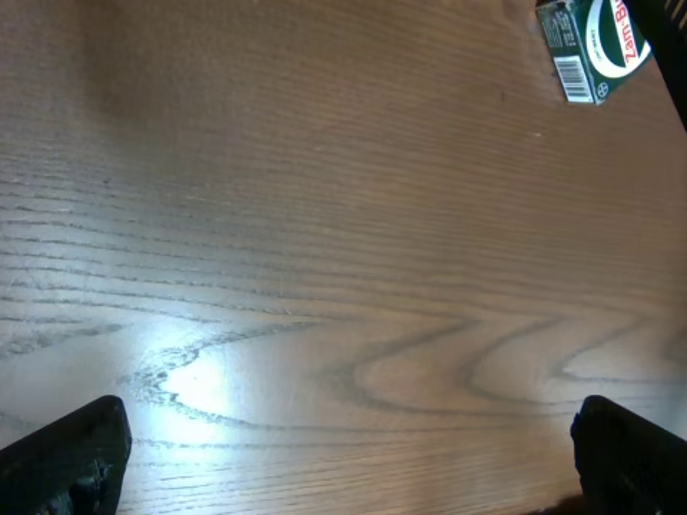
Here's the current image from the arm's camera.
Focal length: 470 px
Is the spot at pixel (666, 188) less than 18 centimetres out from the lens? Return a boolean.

false

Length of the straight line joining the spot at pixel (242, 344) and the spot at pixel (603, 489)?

20 centimetres

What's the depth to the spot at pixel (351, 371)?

30 centimetres

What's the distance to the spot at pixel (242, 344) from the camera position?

26 centimetres

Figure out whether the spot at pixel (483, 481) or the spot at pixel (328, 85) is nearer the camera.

the spot at pixel (328, 85)

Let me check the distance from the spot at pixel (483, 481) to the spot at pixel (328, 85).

34 centimetres

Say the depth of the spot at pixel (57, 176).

20 centimetres

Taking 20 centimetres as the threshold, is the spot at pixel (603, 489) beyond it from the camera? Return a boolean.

false

